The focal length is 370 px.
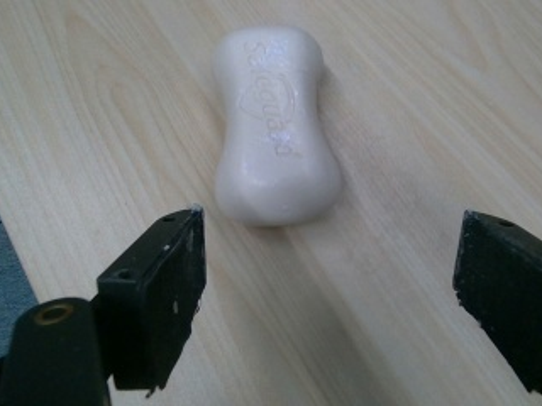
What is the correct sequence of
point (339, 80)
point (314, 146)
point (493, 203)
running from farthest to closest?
1. point (339, 80)
2. point (493, 203)
3. point (314, 146)

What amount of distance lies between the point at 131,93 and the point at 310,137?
0.329ft

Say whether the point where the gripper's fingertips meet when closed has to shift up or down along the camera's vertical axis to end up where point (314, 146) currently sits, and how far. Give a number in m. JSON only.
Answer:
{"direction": "up", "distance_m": 0.029}

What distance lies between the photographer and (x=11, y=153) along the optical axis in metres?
0.181

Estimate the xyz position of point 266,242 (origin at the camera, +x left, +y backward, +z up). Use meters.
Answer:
(0.002, -0.164, -0.018)

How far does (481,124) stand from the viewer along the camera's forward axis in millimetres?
178

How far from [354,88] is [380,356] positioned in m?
0.127

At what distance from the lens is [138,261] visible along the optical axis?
0.236 feet

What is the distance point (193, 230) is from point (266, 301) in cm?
7.8

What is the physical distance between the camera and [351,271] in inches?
6.27

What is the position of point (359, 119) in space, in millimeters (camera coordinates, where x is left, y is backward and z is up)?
(-44, -181, 42)

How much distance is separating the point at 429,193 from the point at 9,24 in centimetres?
23.3

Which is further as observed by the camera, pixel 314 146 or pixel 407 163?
pixel 407 163

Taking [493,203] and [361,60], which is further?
[361,60]

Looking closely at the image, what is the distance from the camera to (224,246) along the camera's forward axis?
0.540ft

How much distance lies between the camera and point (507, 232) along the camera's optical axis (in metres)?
0.078

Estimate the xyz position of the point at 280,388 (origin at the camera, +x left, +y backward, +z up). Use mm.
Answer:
(-4, -147, -74)

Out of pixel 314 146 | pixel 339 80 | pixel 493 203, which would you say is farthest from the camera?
pixel 339 80

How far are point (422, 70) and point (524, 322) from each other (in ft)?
0.505

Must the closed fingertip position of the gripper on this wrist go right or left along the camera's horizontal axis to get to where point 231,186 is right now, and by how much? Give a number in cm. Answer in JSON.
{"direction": "left", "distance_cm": 3.1}

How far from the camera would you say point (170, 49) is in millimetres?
196

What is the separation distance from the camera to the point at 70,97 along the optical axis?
0.189 metres

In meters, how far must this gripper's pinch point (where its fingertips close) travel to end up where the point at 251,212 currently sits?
0.041

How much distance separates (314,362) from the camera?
0.149 m

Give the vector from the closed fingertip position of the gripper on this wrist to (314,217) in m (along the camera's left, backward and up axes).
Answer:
(-0.002, -0.040, 0.000)

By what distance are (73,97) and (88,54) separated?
25mm
